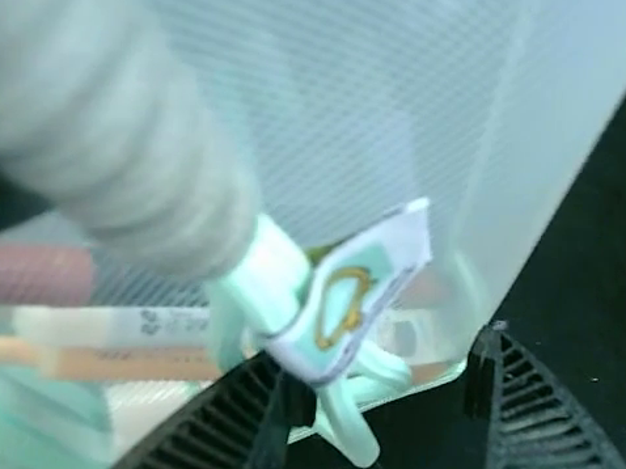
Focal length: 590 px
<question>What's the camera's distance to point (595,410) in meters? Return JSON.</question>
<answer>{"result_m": 0.209}</answer>
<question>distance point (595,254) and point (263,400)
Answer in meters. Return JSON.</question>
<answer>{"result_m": 0.180}</answer>
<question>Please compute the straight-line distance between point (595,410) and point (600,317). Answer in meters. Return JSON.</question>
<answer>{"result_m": 0.036}</answer>
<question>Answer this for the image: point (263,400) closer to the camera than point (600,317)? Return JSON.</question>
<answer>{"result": true}</answer>
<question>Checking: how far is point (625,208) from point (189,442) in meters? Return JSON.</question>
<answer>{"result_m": 0.218}</answer>
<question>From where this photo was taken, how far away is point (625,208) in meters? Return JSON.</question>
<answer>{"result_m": 0.246}</answer>
